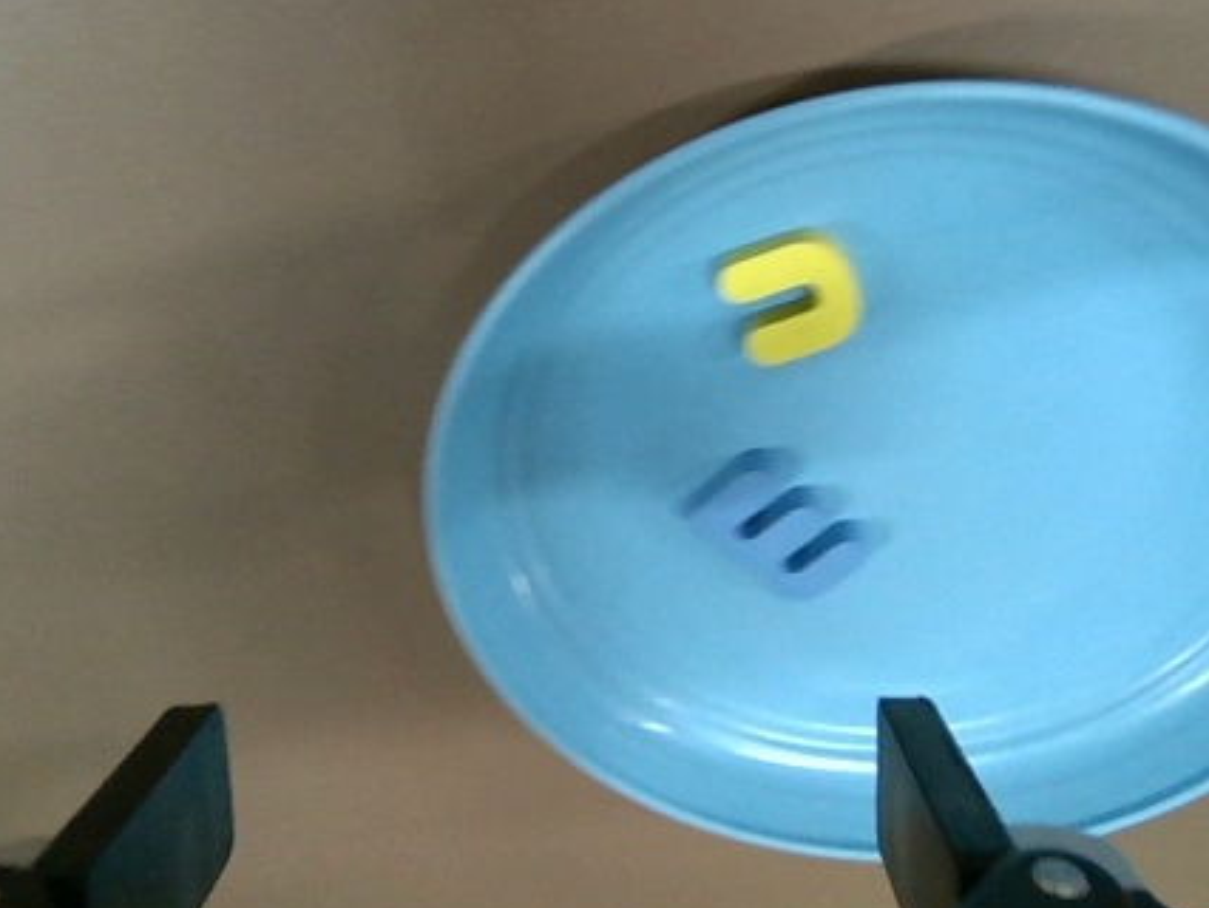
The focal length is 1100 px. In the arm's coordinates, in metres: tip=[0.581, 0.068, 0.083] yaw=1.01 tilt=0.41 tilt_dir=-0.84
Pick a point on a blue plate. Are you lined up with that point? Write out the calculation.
Blue plate: at (1085, 461)
Where the gripper would land: (617, 414)
Offset right in the picture ≈ 0.098 m
Offset up in the picture ≈ -0.008 m
Picture right, in the arm's axes = (cos(yaw), sin(yaw)) = (cos(1.01), sin(1.01)) = (0.532, 0.847)
Picture up, in the arm's axes = (-sin(yaw), cos(yaw)) = (-0.847, 0.532)
Move = offset right · picture right + offset up · picture up = 0.098 · (0.532, 0.847) + (-0.008) · (-0.847, 0.532) = (0.059, 0.079) m
New position = tip + move = (0.581, 0.068) + (0.059, 0.079) = (0.640, 0.147) m
Length of the move = √(0.059² + 0.079²) = 0.099 m
Lined up (within 0.02 m)? 0.099 ≥ 0.02, so no
